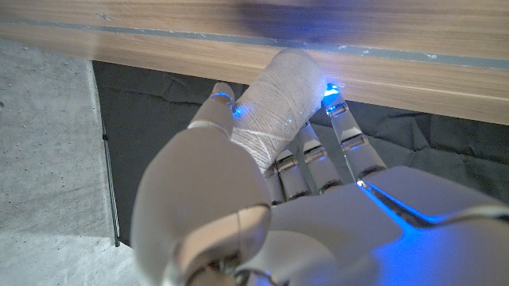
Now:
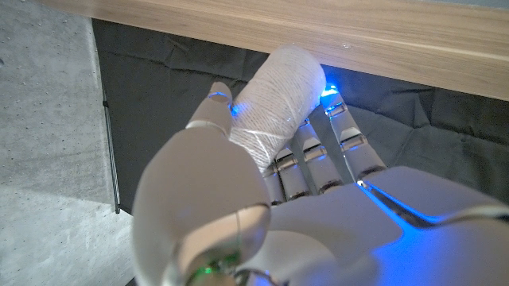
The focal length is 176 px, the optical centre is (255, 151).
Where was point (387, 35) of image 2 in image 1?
[382, 80]
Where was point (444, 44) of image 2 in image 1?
[438, 88]
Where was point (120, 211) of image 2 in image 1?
[120, 244]
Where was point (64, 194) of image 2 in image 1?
[62, 232]
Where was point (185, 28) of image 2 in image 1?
[183, 69]
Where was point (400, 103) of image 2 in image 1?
[398, 127]
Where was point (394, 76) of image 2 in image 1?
[390, 106]
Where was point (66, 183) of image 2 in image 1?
[64, 220]
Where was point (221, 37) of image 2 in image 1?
[218, 76]
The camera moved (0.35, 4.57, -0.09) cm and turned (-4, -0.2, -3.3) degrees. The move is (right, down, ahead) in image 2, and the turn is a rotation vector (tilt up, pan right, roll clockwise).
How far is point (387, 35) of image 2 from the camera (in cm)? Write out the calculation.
Same point in image 1: (382, 80)
Lens distortion: small, but non-square pixels can throw off triangulation
Estimated depth ≈ 22.9 cm
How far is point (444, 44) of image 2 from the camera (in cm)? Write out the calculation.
Same point in image 1: (438, 88)
Lens distortion: small, but non-square pixels can throw off triangulation
Estimated depth ≈ 21.6 cm
